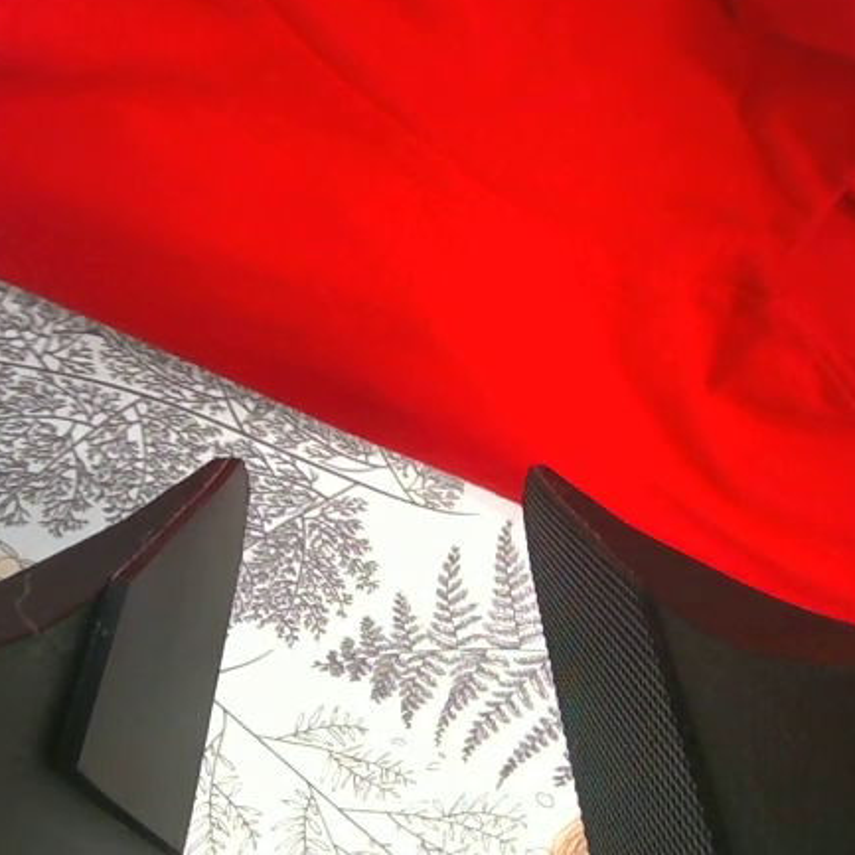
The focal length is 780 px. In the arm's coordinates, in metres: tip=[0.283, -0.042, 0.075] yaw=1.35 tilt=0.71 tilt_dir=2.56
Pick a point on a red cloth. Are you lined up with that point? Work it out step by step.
Red cloth: at (508, 188)
Going straight down, the gripper lands at: (320, 413)
Offset right in the image ≈ 0.048 m
Offset up in the image ≈ 0.057 m
Image right, in the arm's axes = (cos(yaw), sin(yaw)) = (cos(1.35), sin(1.35)) = (0.219, 0.976)
Image up, in the arm's axes = (-sin(yaw), cos(yaw)) = (-0.976, 0.219)
Move = offset right × image right + offset up × image up = 0.048 × (0.219, 0.976) + 0.057 × (-0.976, 0.219) = (-0.045, 0.059) m
New position = tip + move = (0.283, -0.042) + (-0.045, 0.059) = (0.238, 0.017) m
Length of the move = √((-0.045)² + 0.059²) = 0.074 m
Lined up (within 0.02 m)? 0.074 ≥ 0.02, so no
